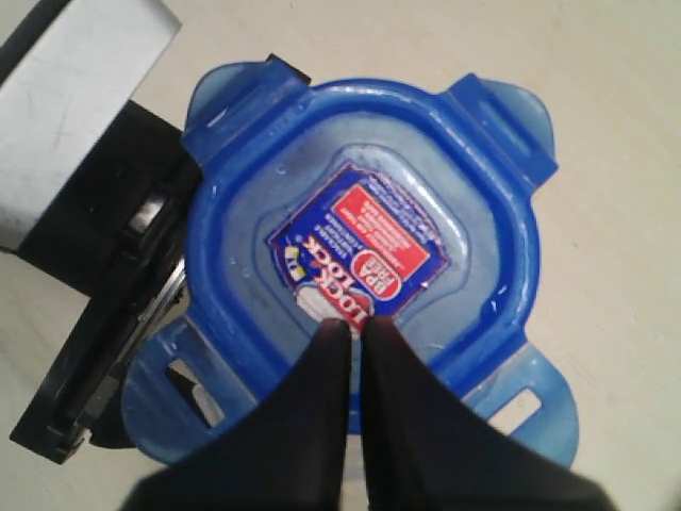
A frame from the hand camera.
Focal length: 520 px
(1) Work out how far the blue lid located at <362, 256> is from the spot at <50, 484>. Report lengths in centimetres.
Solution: roughly 24.6 cm
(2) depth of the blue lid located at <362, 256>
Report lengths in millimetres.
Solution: roughly 129 mm
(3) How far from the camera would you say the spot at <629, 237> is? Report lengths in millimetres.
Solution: roughly 311 mm
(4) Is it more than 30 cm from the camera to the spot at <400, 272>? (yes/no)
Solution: no
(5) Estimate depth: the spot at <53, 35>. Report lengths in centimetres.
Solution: roughly 11.3 cm
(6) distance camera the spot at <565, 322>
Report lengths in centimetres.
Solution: roughly 29.7 cm
